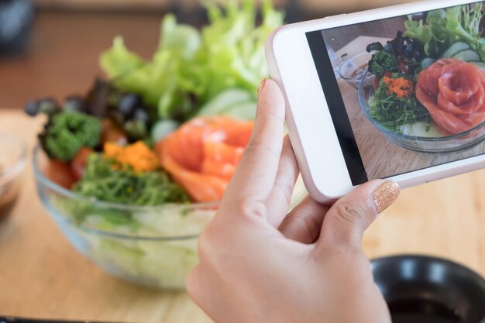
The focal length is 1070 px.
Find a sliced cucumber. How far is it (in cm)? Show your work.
Position in the image: (225, 101)
Endpoints: (197, 113), (249, 93)
Size in the image = sqrt((249 - 197)^2 + (113 - 93)^2) = 56 px
Actual size: about 5.0 cm
Depth = focal length * actual size / size in the image = 1070 * 5.0 / 56 = 95.5 cm
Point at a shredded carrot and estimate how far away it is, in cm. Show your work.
Position in the image: (132, 156)
Endpoints: (103, 147), (159, 163)
Size in the image = sqrt((159 - 103)^2 + (163 - 147)^2) = 58 px
Actual size: about 4.7 cm
Depth = focal length * actual size / size in the image = 1070 * 4.7 / 58 = 86.7 cm
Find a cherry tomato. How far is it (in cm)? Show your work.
Position in the image: (80, 163)
Endpoints: (74, 180), (86, 147)
Size in the image = sqrt((86 - 74)^2 + (180 - 147)^2) = 35 px
Actual size: about 2.9 cm
Depth = focal length * actual size / size in the image = 1070 * 2.9 / 35 = 88.7 cm
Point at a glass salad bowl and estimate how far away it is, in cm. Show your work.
Position in the image: (130, 231)
Endpoints: (44, 206), (297, 201)
Size in the image = sqrt((297 - 44)^2 + (206 - 201)^2) = 253 px
Actual size: about 19.4 cm
Depth = focal length * actual size / size in the image = 1070 * 19.4 / 253 = 82.0 cm
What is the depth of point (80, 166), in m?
0.89
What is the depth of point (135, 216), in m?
0.80
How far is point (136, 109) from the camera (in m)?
0.93
